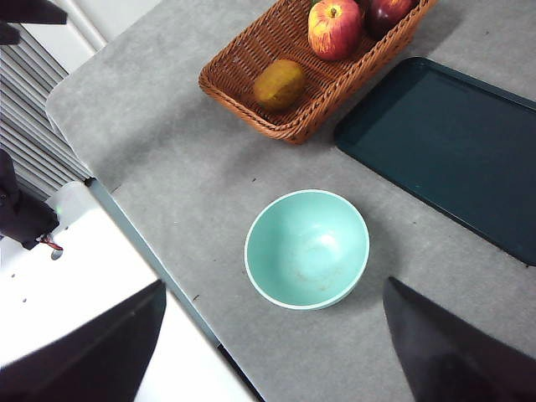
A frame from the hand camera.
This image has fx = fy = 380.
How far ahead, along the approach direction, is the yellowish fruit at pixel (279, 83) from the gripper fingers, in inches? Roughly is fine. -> Approximately 15 in
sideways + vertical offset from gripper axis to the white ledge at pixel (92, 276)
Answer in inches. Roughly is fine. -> 9 in left; 8 in down
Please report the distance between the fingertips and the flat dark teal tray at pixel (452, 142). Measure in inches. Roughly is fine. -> Approximately 14 in
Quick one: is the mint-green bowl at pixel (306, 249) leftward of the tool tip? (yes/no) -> No
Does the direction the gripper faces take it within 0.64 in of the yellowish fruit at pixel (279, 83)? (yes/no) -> No
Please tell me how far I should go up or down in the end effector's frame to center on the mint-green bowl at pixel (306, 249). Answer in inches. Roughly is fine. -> 5 in down
